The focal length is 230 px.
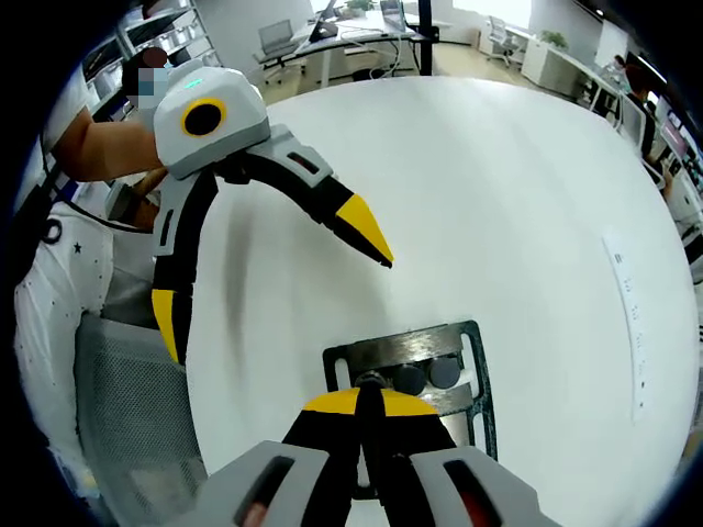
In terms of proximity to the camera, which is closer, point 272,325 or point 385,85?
point 272,325

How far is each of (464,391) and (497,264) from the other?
0.443ft

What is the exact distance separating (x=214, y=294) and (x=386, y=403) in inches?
9.40

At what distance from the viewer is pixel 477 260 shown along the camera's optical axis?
213 millimetres

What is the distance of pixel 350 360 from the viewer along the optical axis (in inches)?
6.05

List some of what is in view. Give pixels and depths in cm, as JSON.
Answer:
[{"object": "small dark stopper", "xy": [409, 380], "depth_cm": 12.8}, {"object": "vise", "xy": [411, 346], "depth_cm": 15.3}]

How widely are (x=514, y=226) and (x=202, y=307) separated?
37.9 centimetres

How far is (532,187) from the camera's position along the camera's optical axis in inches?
9.31

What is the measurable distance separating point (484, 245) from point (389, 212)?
0.11 m

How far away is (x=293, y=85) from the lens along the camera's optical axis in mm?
1848

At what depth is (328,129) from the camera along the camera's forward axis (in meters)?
0.31

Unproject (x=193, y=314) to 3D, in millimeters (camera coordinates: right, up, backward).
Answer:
(-209, -46, -232)

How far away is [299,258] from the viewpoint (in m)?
0.24

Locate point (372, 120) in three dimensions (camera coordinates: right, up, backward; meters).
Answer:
(0.017, 0.251, -0.310)

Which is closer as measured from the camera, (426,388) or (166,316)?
(166,316)

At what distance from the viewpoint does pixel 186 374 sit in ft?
0.70

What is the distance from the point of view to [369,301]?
0.21 metres

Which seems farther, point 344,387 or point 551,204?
point 551,204
